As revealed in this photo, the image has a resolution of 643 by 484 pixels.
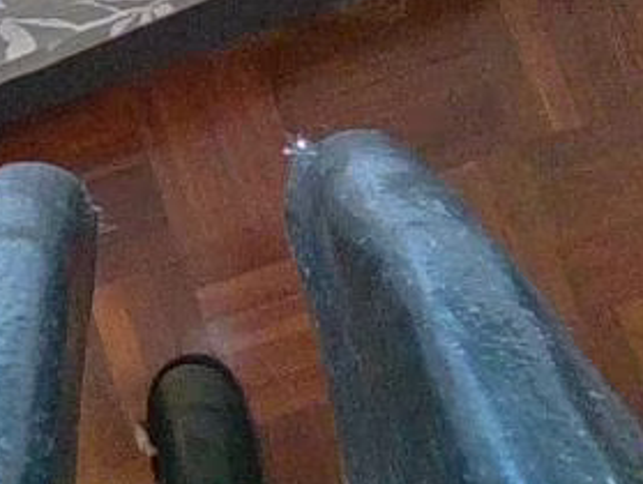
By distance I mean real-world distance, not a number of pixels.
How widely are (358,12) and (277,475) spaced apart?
14.30 inches

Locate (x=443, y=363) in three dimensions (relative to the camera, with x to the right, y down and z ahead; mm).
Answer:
(8, 8, 65)

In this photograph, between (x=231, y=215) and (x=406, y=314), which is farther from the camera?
(x=231, y=215)

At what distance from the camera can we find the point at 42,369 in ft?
0.20

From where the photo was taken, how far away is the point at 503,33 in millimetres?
721

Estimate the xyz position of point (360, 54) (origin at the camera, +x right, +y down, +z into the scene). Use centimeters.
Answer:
(2.8, -14.4, 71.1)

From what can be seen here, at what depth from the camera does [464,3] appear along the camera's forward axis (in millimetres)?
714

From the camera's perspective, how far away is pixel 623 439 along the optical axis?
64 millimetres

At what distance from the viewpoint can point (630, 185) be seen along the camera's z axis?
74.5cm

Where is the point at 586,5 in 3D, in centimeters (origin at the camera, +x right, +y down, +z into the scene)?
(20.0, -18.1, 72.7)

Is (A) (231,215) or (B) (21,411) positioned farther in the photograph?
(A) (231,215)

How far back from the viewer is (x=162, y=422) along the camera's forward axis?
2.224 feet

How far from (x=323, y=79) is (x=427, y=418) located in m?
0.66

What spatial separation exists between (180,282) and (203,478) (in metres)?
0.15

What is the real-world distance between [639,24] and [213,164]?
344 millimetres

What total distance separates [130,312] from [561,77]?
37.8 centimetres

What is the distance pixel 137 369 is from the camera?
73.0 cm

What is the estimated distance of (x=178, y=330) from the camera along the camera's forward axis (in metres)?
0.72

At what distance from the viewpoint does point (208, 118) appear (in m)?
0.71

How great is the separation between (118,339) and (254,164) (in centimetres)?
17.4
